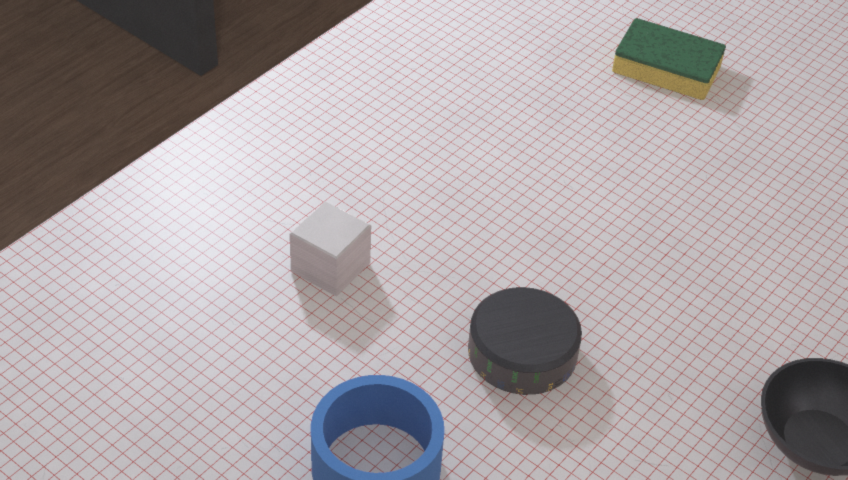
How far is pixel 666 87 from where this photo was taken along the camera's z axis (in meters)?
1.32

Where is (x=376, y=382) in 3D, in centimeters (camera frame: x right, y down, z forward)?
(-3.4, 10.2, 100.0)

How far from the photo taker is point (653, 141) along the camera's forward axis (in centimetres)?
126.8

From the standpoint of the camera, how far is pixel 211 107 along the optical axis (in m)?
2.36

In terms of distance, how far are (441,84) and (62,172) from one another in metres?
1.10

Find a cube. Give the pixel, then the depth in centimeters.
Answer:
(330,248), 109.2 centimeters

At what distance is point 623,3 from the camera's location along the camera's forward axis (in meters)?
1.41

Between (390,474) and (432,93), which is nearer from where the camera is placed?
(390,474)

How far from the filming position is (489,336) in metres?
1.05

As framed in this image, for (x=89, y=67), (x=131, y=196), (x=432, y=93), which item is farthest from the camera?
(x=89, y=67)

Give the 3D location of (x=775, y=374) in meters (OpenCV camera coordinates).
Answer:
(0.260, 0.100, 1.038)

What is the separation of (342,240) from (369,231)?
0.091 feet

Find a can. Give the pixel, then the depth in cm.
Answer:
[524, 340], 105.1 cm

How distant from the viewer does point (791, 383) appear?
1.05 m

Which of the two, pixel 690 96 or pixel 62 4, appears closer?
pixel 690 96

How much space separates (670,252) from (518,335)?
7.44 inches

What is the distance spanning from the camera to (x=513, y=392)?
1.05 meters

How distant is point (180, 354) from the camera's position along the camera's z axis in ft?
3.51

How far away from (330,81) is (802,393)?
52.0 centimetres
